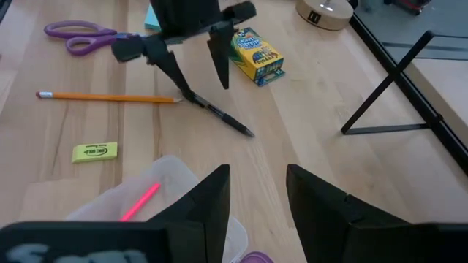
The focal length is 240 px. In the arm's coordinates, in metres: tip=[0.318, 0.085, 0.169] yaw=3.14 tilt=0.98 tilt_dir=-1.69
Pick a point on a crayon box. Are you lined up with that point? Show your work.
Crayon box: pixel (254, 55)
Going straight down, the gripper lands at: (215, 243)
Gap right in the image ~ 0.049 m
Gap up in the image ~ 0.296 m
Image right, in the arm's axes = (cos(yaw), sin(yaw)) = (cos(3.14), sin(3.14)) = (-1.000, 0.002)
Image up, in the arm's axes = (-sin(yaw), cos(yaw)) = (-0.002, -1.000)
Move = gap right * image right + gap up * image up = 0.049 * (-1.000, 0.002) + 0.296 * (-0.002, -1.000) = (-0.050, -0.296) m
Goal = tip + move = (0.318, 0.085) + (-0.050, -0.296) = (0.268, -0.211) m
Distance to move = sqrt((-0.050)**2 + (-0.296)**2) = 0.300 m
Lined up (within 0.02 m)? 0.300 >= 0.02, so no
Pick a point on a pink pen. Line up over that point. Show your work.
Pink pen: pixel (151, 191)
Going straight down, the gripper lands at: (215, 243)
Gap right in the image ~ -0.077 m
Gap up in the image ~ 0.052 m
Image right, in the arm's axes = (cos(yaw), sin(yaw)) = (cos(3.14), sin(3.14)) = (-1.000, 0.002)
Image up, in the arm's axes = (-sin(yaw), cos(yaw)) = (-0.002, -1.000)
Move = gap right * image right + gap up * image up = -0.077 * (-1.000, 0.002) + 0.052 * (-0.002, -1.000) = (0.077, -0.052) m
Goal = tip + move = (0.318, 0.085) + (0.077, -0.052) = (0.395, 0.033) m
Distance to move = sqrt(0.077**2 + (-0.052)**2) = 0.093 m
Lined up before the move (within 0.02 m)? 0.093 >= 0.02, so no
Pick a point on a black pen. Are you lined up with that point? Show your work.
Black pen: pixel (203, 103)
Going straight down, the gripper lands at: (215, 243)
Gap right in the image ~ -0.028 m
Gap up in the image ~ 0.192 m
Image right, in the arm's axes = (cos(yaw), sin(yaw)) = (cos(3.14), sin(3.14)) = (-1.000, 0.002)
Image up, in the arm's axes = (-sin(yaw), cos(yaw)) = (-0.002, -1.000)
Move = gap right * image right + gap up * image up = -0.028 * (-1.000, 0.002) + 0.192 * (-0.002, -1.000) = (0.028, -0.192) m
Goal = tip + move = (0.318, 0.085) + (0.028, -0.192) = (0.346, -0.107) m
Distance to move = sqrt(0.028**2 + (-0.192)**2) = 0.194 m
Lined up (within 0.02 m)? 0.194 >= 0.02, so no
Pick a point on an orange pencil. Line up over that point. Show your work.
Orange pencil: pixel (42, 94)
Going straight down, the gripper lands at: (215, 243)
Gap right in the image ~ -0.238 m
Gap up in the image ~ 0.169 m
Image right, in the arm's axes = (cos(yaw), sin(yaw)) = (cos(3.14), sin(3.14)) = (-1.000, 0.002)
Image up, in the arm's axes = (-sin(yaw), cos(yaw)) = (-0.002, -1.000)
Move = gap right * image right + gap up * image up = -0.238 * (-1.000, 0.002) + 0.169 * (-0.002, -1.000) = (0.238, -0.169) m
Goal = tip + move = (0.318, 0.085) + (0.238, -0.169) = (0.556, -0.084) m
Distance to move = sqrt(0.238**2 + (-0.169)**2) = 0.292 m
Lined up before the move (within 0.02 m)? 0.292 >= 0.02, so no
